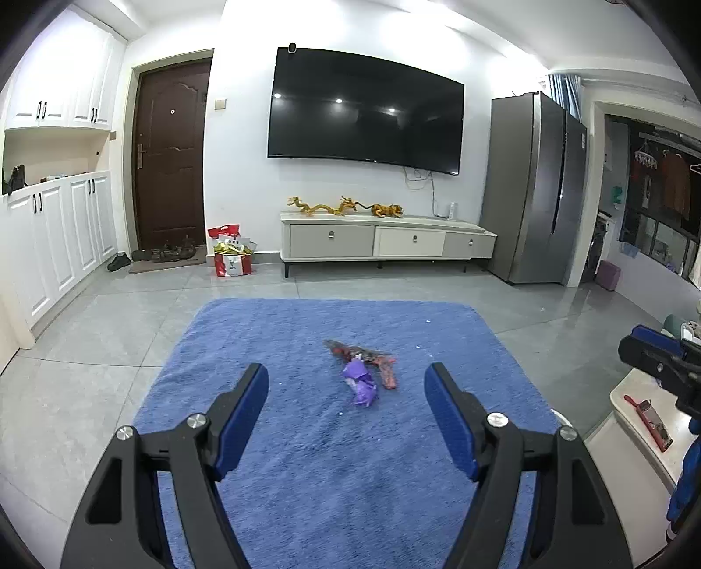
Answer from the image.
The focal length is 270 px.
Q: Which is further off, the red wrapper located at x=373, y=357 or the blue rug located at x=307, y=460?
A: the red wrapper
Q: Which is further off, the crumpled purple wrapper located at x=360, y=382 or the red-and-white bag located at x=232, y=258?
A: the red-and-white bag
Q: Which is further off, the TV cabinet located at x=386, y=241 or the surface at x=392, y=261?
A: the surface at x=392, y=261
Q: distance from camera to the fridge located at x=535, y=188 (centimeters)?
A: 163.5 cm
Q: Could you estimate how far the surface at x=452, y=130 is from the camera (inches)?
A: 71.3 in
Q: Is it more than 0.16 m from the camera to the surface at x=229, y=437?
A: no
